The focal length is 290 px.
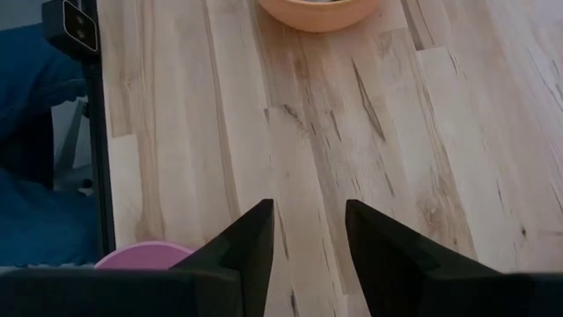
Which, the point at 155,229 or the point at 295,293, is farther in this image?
the point at 155,229

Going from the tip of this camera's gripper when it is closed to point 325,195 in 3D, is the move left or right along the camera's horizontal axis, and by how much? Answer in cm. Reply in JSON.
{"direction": "right", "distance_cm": 3.4}

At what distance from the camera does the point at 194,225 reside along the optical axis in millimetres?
302

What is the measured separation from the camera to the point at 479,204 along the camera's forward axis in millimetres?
279

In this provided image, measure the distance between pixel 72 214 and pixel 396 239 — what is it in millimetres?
623

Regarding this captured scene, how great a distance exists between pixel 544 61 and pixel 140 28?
45.8 cm

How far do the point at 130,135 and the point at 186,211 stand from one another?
0.113m

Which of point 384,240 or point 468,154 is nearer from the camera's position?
point 384,240

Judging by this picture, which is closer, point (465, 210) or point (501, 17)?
point (465, 210)

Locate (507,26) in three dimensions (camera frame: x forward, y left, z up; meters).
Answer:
(0.307, -0.244, 0.146)

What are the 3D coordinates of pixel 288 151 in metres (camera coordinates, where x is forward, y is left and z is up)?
(0.306, -0.005, 0.011)

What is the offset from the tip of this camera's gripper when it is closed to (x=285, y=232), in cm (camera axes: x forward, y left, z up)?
(18.3, 0.8, -5.4)

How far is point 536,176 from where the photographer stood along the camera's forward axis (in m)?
0.278

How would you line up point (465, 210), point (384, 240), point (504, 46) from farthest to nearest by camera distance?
point (504, 46) → point (465, 210) → point (384, 240)

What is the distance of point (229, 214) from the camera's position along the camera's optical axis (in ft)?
0.987

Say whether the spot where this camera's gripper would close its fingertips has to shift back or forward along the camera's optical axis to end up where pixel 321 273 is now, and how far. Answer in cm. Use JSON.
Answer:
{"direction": "forward", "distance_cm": 17.3}

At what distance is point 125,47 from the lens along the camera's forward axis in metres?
0.348

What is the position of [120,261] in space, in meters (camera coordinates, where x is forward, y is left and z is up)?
(0.237, 0.136, -0.085)

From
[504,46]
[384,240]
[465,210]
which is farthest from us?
[504,46]

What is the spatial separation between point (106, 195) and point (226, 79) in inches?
7.36

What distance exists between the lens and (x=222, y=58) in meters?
0.333

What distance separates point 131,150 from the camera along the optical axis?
0.324 m

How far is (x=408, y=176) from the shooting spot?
29.0 centimetres

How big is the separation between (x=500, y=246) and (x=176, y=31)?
1.383 feet

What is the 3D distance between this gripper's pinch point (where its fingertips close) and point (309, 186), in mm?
190

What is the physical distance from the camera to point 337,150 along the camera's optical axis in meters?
0.301

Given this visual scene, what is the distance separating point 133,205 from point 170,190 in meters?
0.045
